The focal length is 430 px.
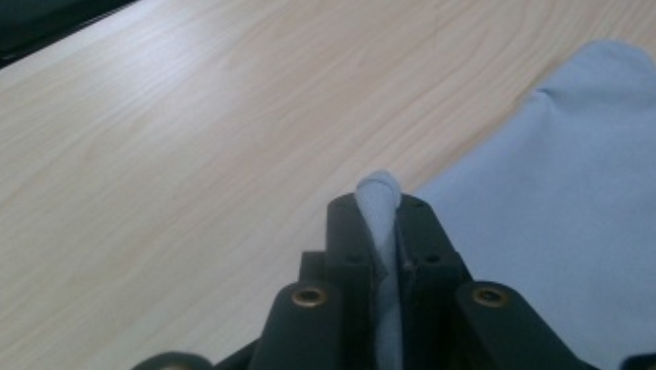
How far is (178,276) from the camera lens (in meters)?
0.229

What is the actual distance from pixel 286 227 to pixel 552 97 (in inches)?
8.34

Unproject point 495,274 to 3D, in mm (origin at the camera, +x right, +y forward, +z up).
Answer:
(97, 244, -52)

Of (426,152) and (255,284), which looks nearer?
(255,284)

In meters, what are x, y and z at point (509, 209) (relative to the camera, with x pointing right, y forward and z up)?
(0.114, 0.266, -0.016)

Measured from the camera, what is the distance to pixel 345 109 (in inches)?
11.77

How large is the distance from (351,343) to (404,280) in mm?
16

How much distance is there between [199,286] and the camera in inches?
8.93

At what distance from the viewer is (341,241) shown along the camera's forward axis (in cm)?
8.9

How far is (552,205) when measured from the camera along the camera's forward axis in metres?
0.270

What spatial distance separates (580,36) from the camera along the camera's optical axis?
0.353 m

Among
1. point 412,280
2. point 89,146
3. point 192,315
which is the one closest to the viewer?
point 412,280

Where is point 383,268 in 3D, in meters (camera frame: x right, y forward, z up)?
(0.012, 0.091, -0.018)

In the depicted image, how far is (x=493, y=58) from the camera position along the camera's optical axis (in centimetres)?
33.4

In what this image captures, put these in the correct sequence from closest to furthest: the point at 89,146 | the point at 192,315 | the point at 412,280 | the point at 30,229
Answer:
the point at 412,280
the point at 192,315
the point at 30,229
the point at 89,146

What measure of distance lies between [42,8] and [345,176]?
2.291 feet

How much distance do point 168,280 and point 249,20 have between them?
0.219m

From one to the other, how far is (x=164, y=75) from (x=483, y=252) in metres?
0.248

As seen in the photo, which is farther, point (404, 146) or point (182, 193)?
point (404, 146)

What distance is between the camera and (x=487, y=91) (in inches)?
12.33

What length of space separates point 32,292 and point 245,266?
110 millimetres

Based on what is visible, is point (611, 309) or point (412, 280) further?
point (611, 309)

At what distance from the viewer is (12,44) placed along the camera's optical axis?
2.237 feet
